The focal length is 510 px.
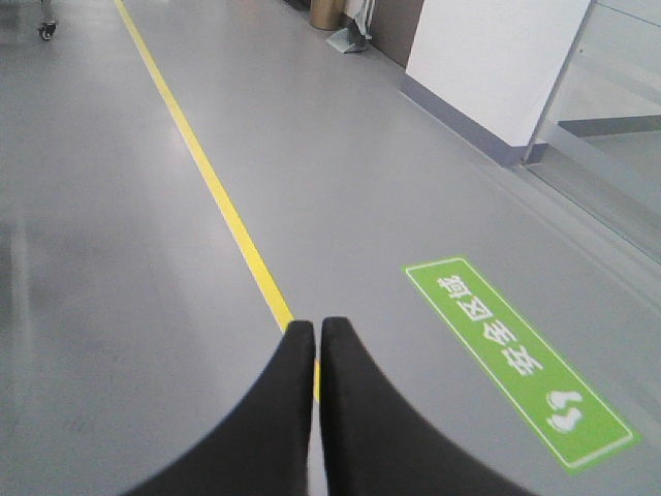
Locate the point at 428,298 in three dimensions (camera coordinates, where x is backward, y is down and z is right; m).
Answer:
(-1.647, 0.234, 0.355)

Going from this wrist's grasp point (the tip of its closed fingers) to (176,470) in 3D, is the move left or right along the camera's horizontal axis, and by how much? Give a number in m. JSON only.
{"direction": "left", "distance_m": 0.017}

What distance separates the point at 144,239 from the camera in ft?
5.424

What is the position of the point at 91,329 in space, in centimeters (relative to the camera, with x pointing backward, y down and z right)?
(-133.5, 26.9, -58.9)

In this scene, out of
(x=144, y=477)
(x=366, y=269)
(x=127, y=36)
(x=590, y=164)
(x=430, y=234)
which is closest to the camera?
(x=144, y=477)

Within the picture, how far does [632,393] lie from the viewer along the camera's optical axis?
57.41 inches

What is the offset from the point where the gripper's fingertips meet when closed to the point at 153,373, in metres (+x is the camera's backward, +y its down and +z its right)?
(-1.132, 0.332, -0.403)

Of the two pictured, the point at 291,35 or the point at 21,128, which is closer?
the point at 21,128

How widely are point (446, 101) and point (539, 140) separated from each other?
22.23 inches

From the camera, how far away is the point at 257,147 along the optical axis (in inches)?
90.12

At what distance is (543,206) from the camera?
89.81 inches

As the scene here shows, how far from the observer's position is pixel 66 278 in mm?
1464

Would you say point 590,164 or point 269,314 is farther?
point 590,164

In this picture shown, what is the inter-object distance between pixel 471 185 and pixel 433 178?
0.585ft

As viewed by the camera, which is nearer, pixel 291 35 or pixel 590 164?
pixel 590 164

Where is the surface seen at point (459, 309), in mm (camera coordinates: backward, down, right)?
(-1624, 267, 447)

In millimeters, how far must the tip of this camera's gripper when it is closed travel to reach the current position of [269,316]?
1372

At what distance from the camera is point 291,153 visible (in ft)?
7.530

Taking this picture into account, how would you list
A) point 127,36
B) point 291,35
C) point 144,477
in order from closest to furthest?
point 144,477, point 127,36, point 291,35

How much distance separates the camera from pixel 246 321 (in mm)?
1435

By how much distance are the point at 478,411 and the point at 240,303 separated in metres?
0.708

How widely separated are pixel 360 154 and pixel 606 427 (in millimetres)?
1471

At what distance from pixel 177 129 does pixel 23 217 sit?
82.4 centimetres

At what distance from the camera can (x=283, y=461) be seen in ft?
0.212

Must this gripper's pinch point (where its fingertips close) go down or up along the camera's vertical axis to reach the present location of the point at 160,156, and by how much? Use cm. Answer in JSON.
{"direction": "up", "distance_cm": 31.2}

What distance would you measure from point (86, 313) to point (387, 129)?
180.6cm

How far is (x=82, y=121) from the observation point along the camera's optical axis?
7.284 ft
